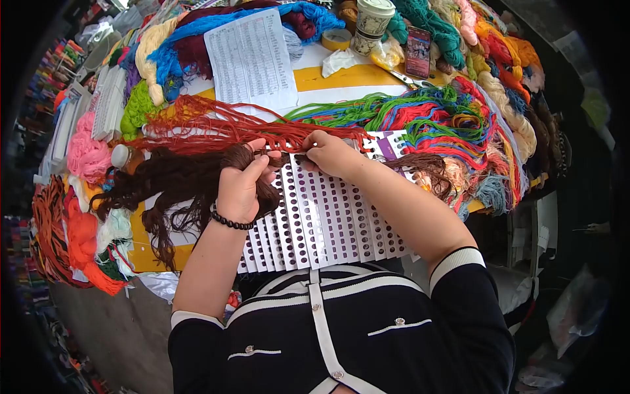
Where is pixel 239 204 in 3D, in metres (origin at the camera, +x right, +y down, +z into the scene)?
(-0.104, 0.008, 0.282)

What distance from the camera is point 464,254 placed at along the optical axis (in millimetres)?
231

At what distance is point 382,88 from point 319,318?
0.52m

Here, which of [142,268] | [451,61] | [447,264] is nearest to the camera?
[447,264]

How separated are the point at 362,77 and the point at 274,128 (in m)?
0.27

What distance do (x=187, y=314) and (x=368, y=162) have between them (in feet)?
1.23

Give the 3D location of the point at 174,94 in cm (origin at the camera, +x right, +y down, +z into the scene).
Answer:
(-40.5, -30.8, 44.1)

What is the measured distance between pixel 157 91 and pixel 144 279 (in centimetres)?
93.7

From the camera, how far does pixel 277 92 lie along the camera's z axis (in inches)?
17.65

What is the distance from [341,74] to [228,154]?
0.36 meters

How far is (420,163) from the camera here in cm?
36.3

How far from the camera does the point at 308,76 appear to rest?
1.494 ft

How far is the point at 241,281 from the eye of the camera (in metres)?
0.49

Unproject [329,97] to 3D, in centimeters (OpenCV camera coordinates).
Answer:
(4.3, -24.4, 45.0)

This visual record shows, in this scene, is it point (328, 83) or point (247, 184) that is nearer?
point (247, 184)

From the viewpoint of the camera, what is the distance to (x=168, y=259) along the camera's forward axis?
40.7 cm

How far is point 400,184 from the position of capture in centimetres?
28.1

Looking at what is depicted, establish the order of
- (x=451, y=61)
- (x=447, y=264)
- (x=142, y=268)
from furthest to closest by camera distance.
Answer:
(x=142, y=268) > (x=451, y=61) > (x=447, y=264)

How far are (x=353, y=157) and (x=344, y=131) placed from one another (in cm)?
11.6

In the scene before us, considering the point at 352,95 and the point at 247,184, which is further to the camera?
the point at 352,95

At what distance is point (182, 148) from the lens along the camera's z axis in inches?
17.44

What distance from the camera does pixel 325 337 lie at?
205mm

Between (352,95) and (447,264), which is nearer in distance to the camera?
(447,264)
